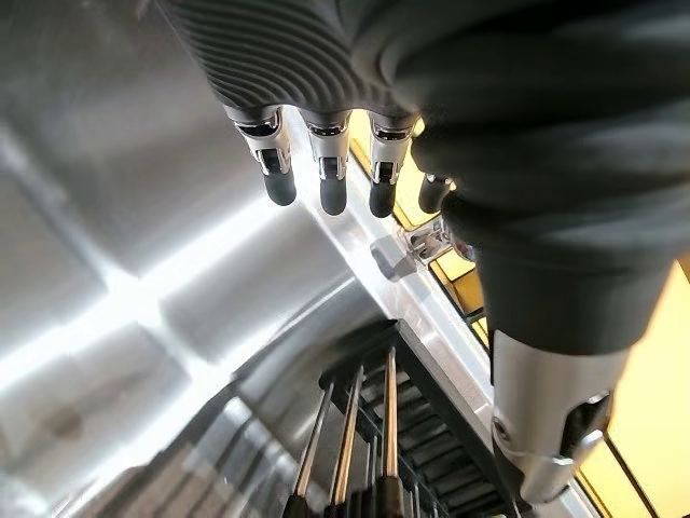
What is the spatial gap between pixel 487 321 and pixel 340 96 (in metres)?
0.062

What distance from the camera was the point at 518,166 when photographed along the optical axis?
0.048 meters

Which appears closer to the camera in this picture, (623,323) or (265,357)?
(623,323)

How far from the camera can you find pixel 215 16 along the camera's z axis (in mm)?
62

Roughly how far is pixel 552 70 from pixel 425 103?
1.9 cm

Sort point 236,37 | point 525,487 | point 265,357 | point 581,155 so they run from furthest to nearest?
point 265,357 → point 525,487 → point 236,37 → point 581,155

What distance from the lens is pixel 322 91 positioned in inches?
3.10

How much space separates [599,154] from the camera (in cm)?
4.4

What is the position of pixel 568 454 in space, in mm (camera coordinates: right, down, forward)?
(51, 42, 80)

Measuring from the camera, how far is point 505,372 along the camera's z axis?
2.95 inches

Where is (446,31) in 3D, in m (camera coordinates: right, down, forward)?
(0.012, -0.032, 0.044)

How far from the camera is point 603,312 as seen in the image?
0.053m

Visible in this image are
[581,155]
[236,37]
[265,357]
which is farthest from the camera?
[265,357]

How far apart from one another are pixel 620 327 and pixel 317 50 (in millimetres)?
73

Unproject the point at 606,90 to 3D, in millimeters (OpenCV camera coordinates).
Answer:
(30, -23, 41)

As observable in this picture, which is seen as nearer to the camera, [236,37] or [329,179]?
[236,37]

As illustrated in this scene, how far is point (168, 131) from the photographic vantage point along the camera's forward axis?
232mm

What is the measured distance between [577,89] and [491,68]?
1.1 cm

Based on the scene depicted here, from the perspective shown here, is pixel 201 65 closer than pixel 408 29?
No

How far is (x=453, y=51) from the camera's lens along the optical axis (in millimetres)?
45

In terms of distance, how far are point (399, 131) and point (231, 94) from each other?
7.0 cm

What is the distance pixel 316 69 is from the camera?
2.78 inches

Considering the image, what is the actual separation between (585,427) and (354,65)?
3.53 inches
